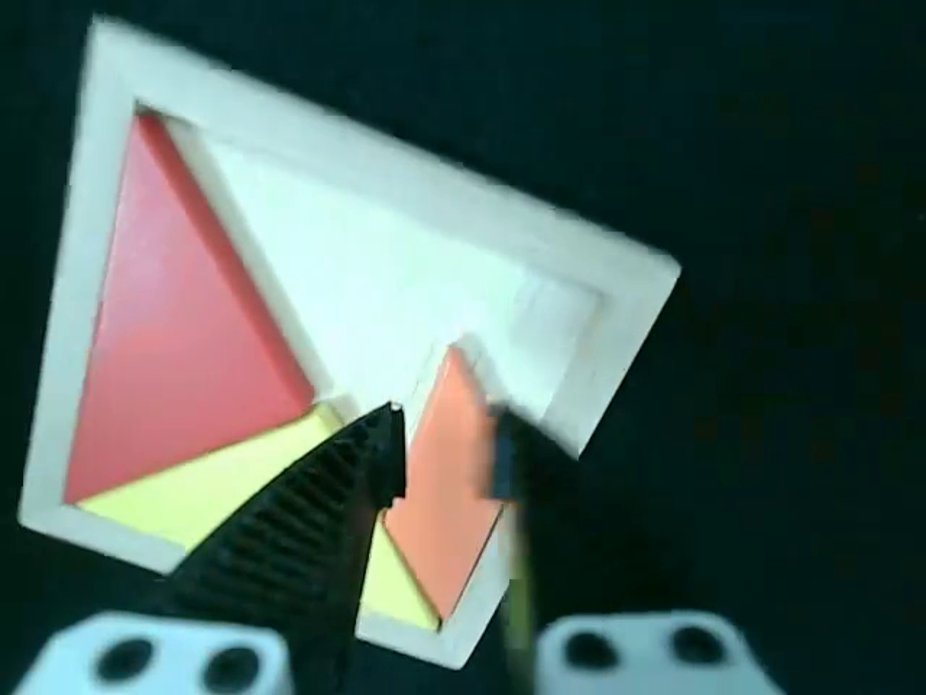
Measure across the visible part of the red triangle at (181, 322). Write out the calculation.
Physical span ≈ 4.3 cm
Opposite edges: (99, 307), (285, 342)
Apparent span = √((285 - 99)² + (342 - 307)²) = 189 px
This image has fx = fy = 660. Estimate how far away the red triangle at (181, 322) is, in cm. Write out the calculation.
Depth = focal length · physical span / apparent span = 660 · 4.3 / 189 = 15.0 cm
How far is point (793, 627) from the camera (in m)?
0.180
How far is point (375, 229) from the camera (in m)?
0.143
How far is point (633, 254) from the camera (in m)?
0.142
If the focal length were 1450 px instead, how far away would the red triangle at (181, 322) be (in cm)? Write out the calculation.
Depth = focal length · physical span / apparent span = 1450 · 4.3 / 189 = 33.0 cm
